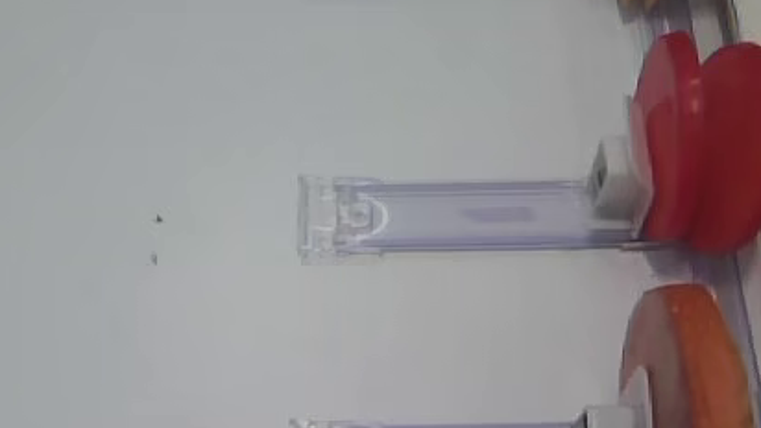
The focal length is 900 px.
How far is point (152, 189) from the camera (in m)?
0.40
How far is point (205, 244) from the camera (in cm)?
39.2
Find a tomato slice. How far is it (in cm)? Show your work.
Location: (667, 104)
Edge pixels: (663, 36), (673, 240)
Span in the image = √((673 - 663)² + (240 - 36)²) = 204 px
Physical span ≈ 7.8 cm
Distance from the camera = focal length × physical span / span in the image = 900 × 7.8 / 204 = 34.4 cm
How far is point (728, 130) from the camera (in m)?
0.33
